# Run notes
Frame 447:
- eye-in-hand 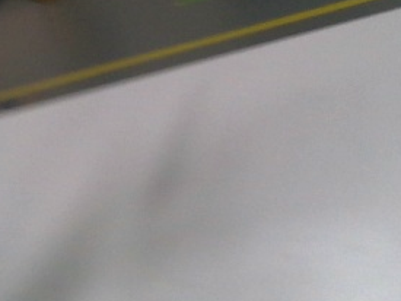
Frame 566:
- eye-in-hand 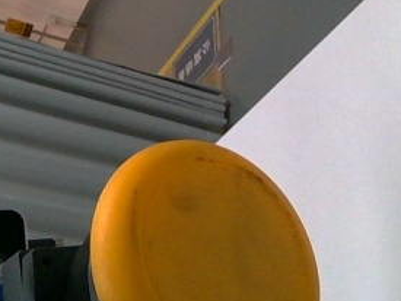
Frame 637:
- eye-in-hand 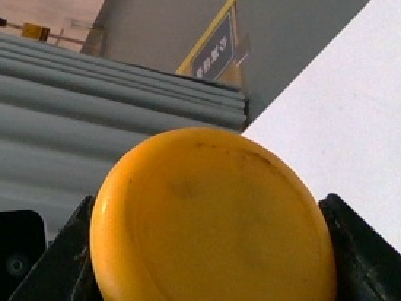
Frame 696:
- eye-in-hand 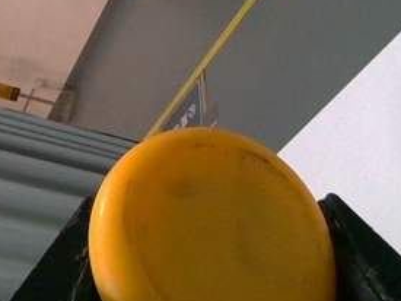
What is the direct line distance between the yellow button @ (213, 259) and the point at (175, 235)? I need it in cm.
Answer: 0.6 cm
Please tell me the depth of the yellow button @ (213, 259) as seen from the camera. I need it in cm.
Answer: 7.9 cm
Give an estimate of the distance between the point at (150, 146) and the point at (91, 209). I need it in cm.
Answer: 1.6 cm
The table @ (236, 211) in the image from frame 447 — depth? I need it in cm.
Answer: 49.1 cm
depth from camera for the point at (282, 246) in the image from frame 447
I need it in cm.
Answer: 44.3 cm
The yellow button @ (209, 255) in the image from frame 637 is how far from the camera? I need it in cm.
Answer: 7.8 cm
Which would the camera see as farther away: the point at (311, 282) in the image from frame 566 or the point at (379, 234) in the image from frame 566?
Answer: the point at (379, 234) in the image from frame 566
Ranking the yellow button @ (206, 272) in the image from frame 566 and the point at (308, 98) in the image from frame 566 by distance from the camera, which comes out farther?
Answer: the point at (308, 98) in the image from frame 566
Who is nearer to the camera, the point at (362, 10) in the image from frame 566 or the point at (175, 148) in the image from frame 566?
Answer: the point at (175, 148) in the image from frame 566
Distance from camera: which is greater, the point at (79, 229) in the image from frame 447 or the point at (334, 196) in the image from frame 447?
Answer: the point at (79, 229) in the image from frame 447
